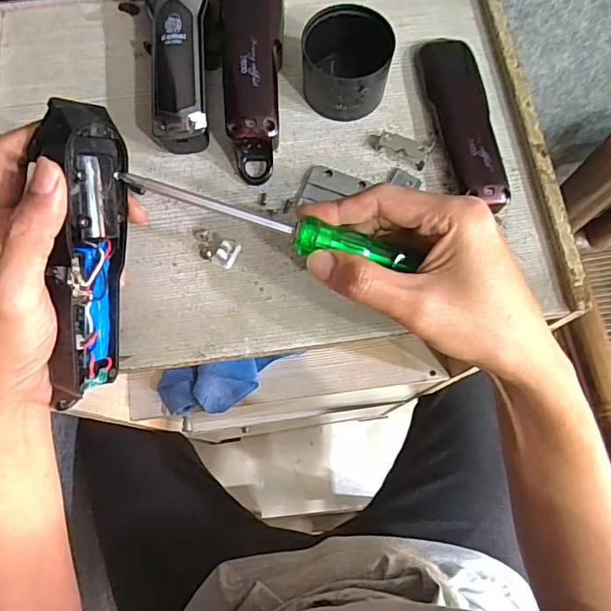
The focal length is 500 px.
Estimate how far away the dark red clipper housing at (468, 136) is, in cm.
35.3
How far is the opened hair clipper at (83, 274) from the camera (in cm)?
27.9
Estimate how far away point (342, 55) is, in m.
0.33
